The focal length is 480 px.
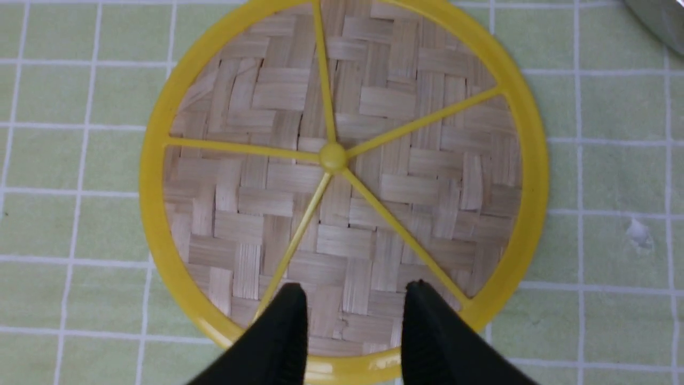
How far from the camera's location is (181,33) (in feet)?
0.956

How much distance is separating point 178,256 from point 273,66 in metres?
0.115

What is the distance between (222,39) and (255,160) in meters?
0.079

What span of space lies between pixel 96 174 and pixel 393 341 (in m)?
0.194

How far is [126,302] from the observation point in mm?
271

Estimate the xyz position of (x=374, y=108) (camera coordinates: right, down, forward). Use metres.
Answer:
(0.016, -0.047, 0.251)

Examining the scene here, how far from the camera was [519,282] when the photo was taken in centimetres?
26.0

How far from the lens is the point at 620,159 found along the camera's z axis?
266 millimetres

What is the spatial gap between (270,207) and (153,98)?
0.350 feet

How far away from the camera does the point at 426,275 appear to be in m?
0.244

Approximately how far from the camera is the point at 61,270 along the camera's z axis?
27.6 centimetres

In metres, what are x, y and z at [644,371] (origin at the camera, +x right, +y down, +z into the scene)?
(0.156, 0.090, 0.251)

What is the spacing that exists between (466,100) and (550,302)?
0.116 metres

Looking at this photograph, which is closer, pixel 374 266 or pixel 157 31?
pixel 374 266

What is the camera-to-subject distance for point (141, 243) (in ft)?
0.903

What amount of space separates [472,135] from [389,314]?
0.102 meters

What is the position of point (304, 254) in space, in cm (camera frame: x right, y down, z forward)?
(-2.1, 2.9, 24.7)

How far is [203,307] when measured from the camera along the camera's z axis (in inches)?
9.91

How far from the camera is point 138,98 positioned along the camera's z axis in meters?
0.288
